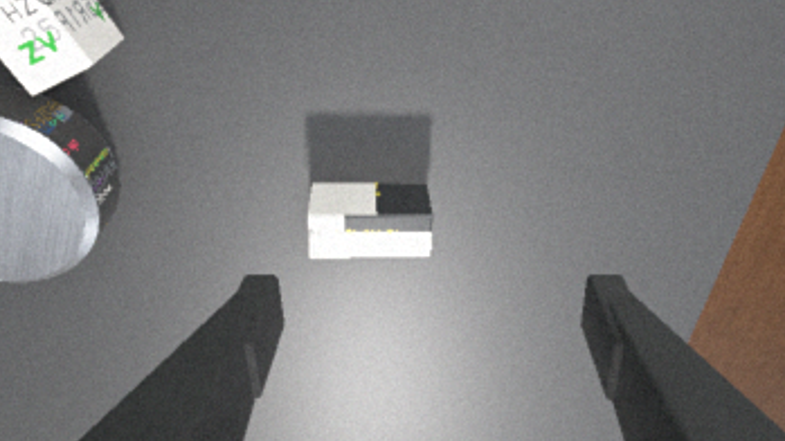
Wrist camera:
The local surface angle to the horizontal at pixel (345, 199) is 90°.
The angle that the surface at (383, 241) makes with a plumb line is 90°.
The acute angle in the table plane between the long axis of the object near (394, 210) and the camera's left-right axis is 2°.
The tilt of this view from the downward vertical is 34°.
